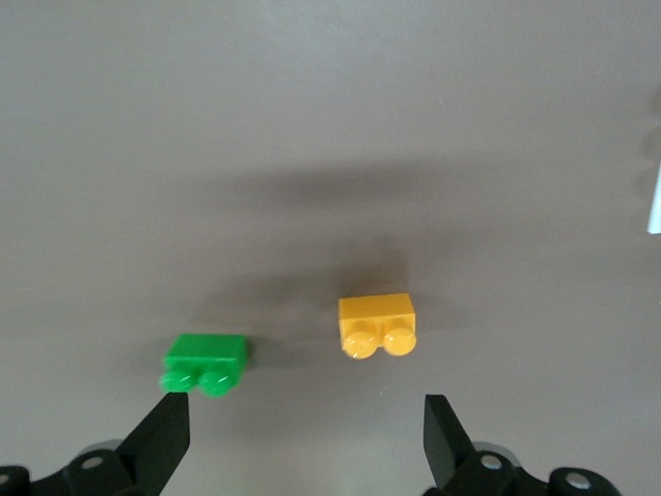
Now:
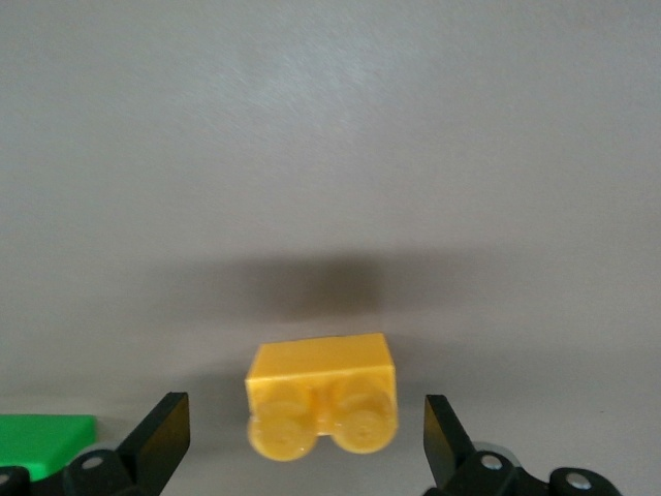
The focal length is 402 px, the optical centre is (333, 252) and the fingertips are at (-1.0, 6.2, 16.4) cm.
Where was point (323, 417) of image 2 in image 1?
[379, 338]
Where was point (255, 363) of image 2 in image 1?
[340, 311]
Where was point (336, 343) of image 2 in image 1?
[382, 299]
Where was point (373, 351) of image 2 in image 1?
[403, 305]
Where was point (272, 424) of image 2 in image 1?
[355, 341]
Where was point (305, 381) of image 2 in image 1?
[368, 321]
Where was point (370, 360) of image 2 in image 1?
[401, 310]
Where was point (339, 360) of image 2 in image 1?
[385, 309]
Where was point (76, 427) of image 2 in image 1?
[239, 341]
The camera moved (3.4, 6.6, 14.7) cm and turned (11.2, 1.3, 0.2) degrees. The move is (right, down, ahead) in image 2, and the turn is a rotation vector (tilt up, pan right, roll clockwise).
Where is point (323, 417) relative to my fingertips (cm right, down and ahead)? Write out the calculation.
In image 1: (379, 338)
Lens distortion: small
Without the rotation = (379, 338) rotated by (-11.2, -1.3, -0.2) degrees = (373, 424)
Disparity in x = 373 - 323 = 50 px
Pixels from centre = 373 - 333 = 40 px
Depth = (focal length × move right - pixels from centre × move ahead) / disparity = (402 × 3.4 - 40 × 14.7) / 50 = (1366.8 - 588) / 50 = 778.8 / 50 = 15.6 cm
Right of the camera = (x - centre x) × depth / focal length = (323 - 333) × 15.6 / 402 = -0.4 cm
Down from the camera = (y - centre y) × depth / focal length = (417 - 252) × 15.6 / 402 = 6.4 cm
Offset = (right, down, depth) - fingertips = (-0.4, 6.4, 15.6) - (-1.0, 6.2, 16.4) = (0.6, 0.2, -0.8) cm
If I closed now, would that point be between the fingertips? yes
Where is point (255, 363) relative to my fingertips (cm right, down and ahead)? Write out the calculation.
In image 1: (340, 311)
Lens distortion: small
Without the rotation = (340, 311) rotated by (-11.2, -1.3, -0.2) degrees = (331, 395)
Disparity in x = 331 - 255 = 76 px
Pixels from centre = 331 - 333 = -2 px
Depth = (focal length × move right - pixels from centre × move ahead) / disparity = (402 × 3.4 - (-2) × 14.7) / 76 = (1366.8 - (-29.4)) / 76 = 1396.2 / 76 = 18.4 cm
Right of the camera = (x - centre x) × depth / focal length = (255 - 333) × 18.4 / 402 = -3.6 cm
Down from the camera = (y - centre y) × depth / focal length = (363 - 252) × 18.4 / 402 = 5.1 cm
Offset = (right, down, depth) - fingertips = (-3.6, 5.1, 18.4) - (-1.0, 6.2, 16.4) = (-2.6, -1.1, 2.0) cm
If I closed now, would that point be between the fingertips? no
